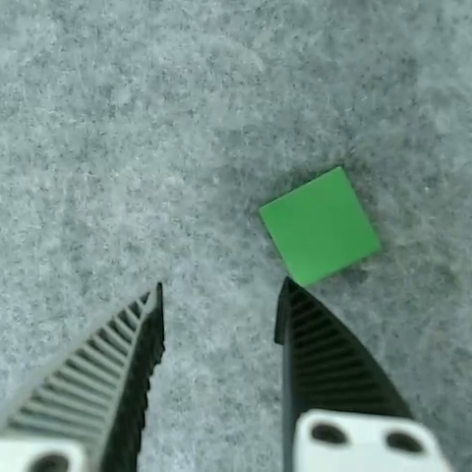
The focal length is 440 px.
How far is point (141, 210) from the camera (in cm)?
18.2
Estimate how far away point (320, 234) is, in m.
0.171
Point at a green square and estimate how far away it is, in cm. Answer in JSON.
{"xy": [320, 230], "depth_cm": 17.1}
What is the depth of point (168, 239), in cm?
18.3
